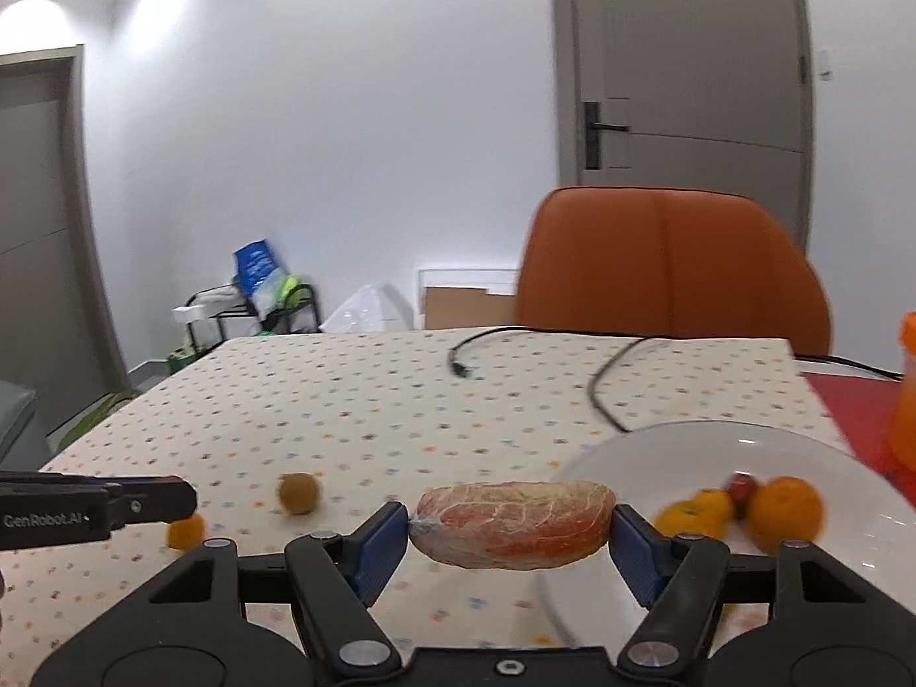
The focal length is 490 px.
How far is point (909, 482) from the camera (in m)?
0.28
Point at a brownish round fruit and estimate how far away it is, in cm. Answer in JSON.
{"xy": [300, 489], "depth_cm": 27.8}
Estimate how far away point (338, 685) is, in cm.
4.9
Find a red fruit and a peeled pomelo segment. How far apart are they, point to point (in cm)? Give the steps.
Red fruit: at (743, 483), depth ≈ 24.8 cm
Peeled pomelo segment: at (480, 525), depth ≈ 12.3 cm
Difference across the image ≈ 13.8 cm
Depth difference = 24.8 - 12.3 = 12.5 cm
Straight-line distance = √(difference across the image² + depth difference²) = √(13.8² + 12.5²) = 18.6 cm
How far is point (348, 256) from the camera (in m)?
1.82
